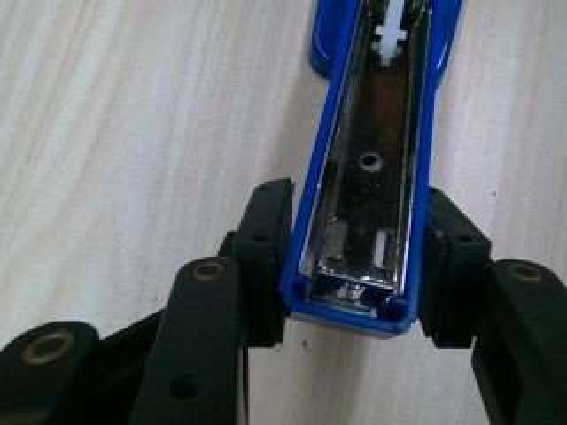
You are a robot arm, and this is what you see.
Depth of the point at (495, 277) from the viewer in millimeters? A rough figure will do. Use a full sentence.
The depth at the point at (495, 277) is 67 millimeters.
Is the point at (378, 220) in front of the point at (466, 369), as seen from the camera? True or false?
true
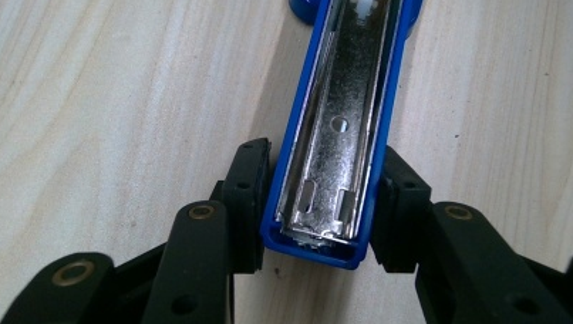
Depth of the point at (568, 154) from the viewer in millimeters? A rough figure will do. Use a full sentence.
The depth at the point at (568, 154) is 120 millimeters.
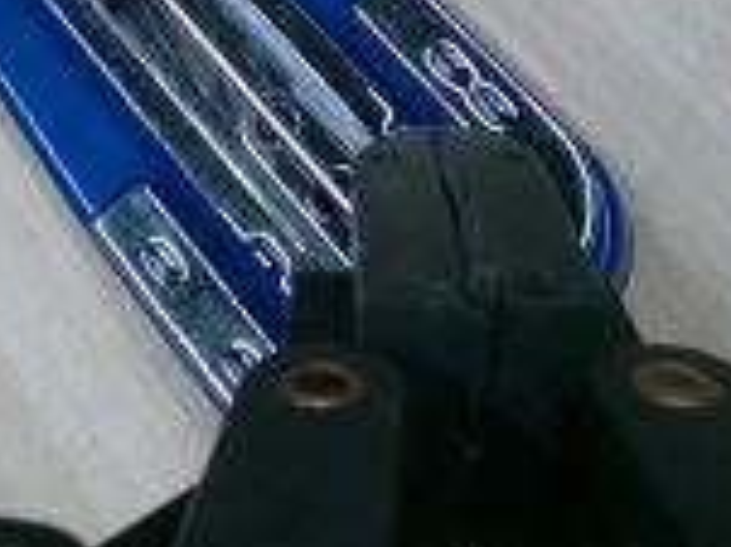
Depth of the point at (244, 360) from the viewer in millimeters? A rough figure will do. Use a full sentence.
The depth at the point at (244, 360) is 119 millimeters.
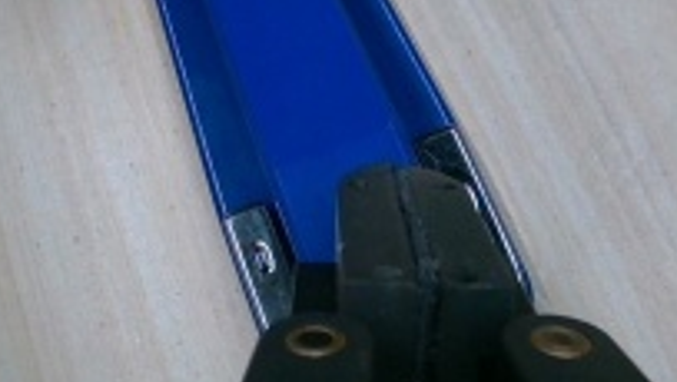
Depth of the point at (214, 191) from the viewer in millimeters? A rough figure will do. Use a full sentence.
The depth at the point at (214, 191) is 160 millimeters.
